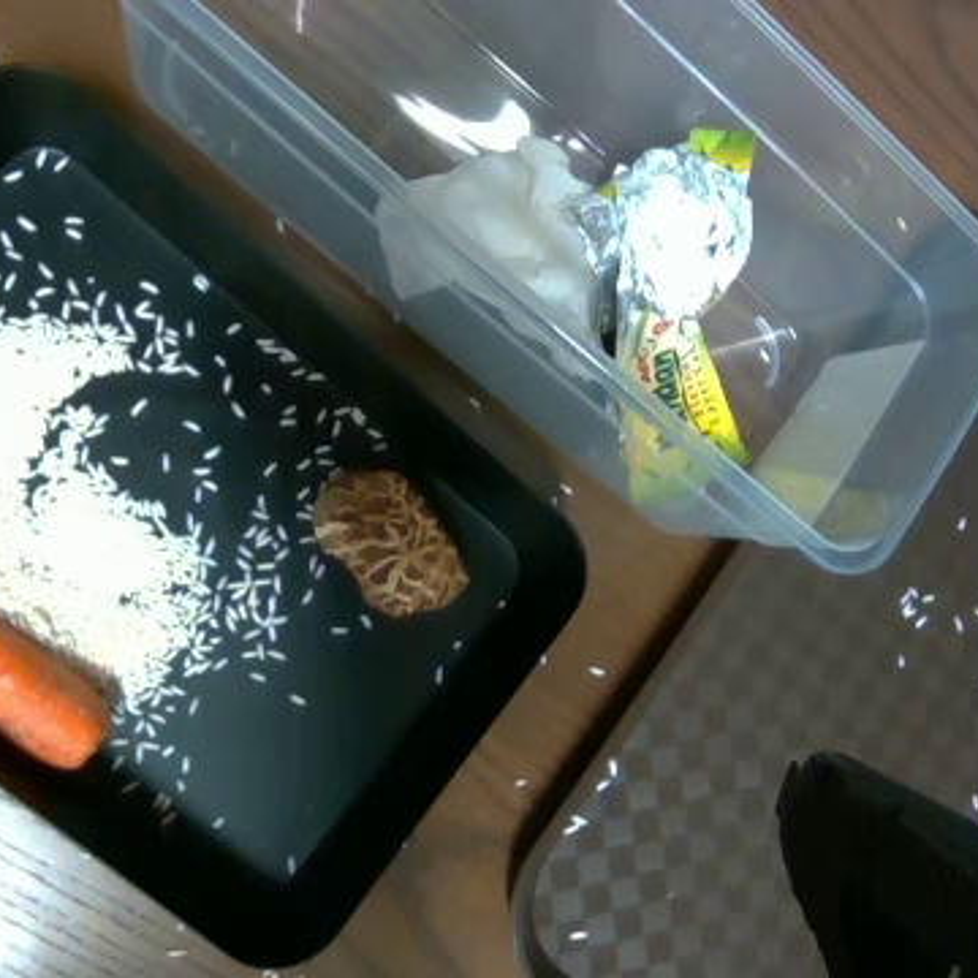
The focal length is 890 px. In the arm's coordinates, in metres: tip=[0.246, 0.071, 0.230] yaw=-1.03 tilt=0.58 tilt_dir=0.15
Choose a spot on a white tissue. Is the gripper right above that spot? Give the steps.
White tissue: at (503, 199)
Where the gripper would land: (207, 628)
Gap right in the image ≈ 0.107 m
Gap up in the image ≈ 0.165 m
Image right, in the arm's axes = (cos(yaw), sin(yaw)) = (cos(-1.03), sin(-1.03)) = (0.515, -0.857)
Image up, in the arm's axes = (-sin(yaw), cos(yaw)) = (0.857, 0.515)
Move = gap right × image right + gap up × image up = 0.107 × (0.515, -0.857) + 0.165 × (0.857, 0.515) = (0.197, -0.007) m
Target = tip + move = (0.246, 0.071) + (0.197, -0.007) = (0.443, 0.064) m
Length of the move = √(0.197² + (-0.007)²) = 0.197 m
Lined up (within 0.02 m)? 0.197 ≥ 0.02, so no
